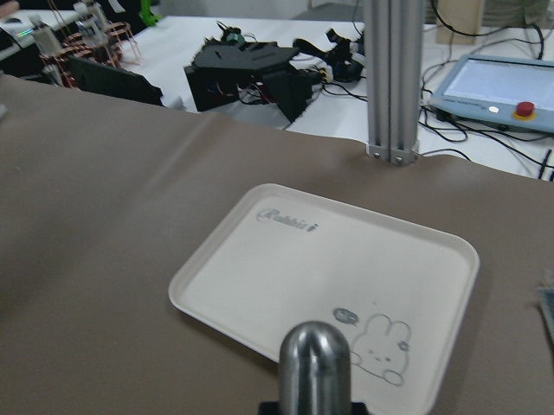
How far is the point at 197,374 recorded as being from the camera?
40.7 centimetres

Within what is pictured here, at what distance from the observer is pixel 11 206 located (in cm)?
68.8

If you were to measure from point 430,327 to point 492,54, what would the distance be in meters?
0.824

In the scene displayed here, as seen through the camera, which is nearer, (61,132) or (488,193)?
(488,193)

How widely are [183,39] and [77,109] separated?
0.646 metres

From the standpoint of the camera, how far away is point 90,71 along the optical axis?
100.9 centimetres

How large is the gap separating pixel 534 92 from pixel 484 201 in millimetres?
430

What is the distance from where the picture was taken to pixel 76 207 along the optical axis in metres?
0.651

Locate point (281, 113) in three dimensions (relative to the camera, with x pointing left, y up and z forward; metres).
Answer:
(-0.009, 0.219, 0.947)

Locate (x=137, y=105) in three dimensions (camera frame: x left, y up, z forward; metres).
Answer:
(0.306, 0.219, 0.870)

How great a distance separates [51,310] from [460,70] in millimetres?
902

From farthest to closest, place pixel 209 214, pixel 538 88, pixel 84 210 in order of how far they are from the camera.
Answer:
pixel 538 88 → pixel 84 210 → pixel 209 214

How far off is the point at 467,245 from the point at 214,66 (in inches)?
26.85

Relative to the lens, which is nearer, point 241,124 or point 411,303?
point 411,303

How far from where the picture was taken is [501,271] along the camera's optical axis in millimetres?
427

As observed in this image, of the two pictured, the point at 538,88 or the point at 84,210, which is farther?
the point at 538,88

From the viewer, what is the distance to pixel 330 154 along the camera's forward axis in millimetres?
625

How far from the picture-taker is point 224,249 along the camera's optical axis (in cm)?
52.2

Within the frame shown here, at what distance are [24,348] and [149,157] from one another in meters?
0.360

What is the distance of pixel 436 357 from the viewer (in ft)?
1.226

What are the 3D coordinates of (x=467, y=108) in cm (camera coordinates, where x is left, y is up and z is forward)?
(-36.9, 19.1, 78.2)

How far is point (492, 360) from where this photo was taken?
364 millimetres

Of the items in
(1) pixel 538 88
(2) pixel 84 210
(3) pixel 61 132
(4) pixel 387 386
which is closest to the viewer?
(4) pixel 387 386
